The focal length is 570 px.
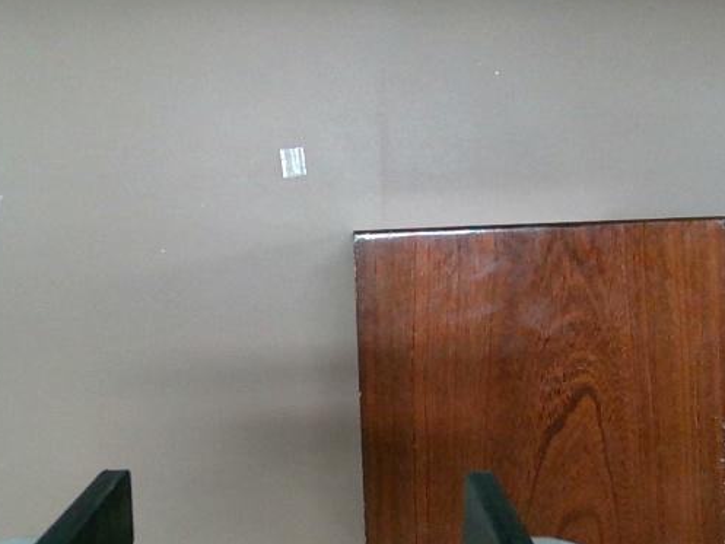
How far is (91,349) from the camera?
23.14 inches

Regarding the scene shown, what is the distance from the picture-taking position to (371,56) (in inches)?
22.83

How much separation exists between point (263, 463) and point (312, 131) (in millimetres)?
355

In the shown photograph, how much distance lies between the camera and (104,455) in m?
0.595

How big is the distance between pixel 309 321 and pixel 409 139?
216 millimetres

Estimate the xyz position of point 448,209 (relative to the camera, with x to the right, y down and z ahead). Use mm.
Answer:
(89, -65, 595)

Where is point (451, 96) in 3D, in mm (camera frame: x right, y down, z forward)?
(91, -181, 587)

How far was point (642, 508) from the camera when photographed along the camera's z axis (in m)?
0.405

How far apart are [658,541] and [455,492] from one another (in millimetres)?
149

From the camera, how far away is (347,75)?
58.0 cm

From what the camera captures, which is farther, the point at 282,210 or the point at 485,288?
the point at 282,210

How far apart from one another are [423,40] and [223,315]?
353 mm

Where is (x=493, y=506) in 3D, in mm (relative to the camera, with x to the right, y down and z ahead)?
(30, 53, 129)

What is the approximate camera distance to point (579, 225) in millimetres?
392

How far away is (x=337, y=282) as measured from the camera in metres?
0.594

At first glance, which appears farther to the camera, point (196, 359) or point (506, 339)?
point (196, 359)

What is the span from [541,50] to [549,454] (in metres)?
0.405

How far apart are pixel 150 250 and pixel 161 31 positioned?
0.741 feet

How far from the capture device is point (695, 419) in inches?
15.79

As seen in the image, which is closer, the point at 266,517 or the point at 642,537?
the point at 642,537

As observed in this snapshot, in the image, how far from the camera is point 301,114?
581 millimetres
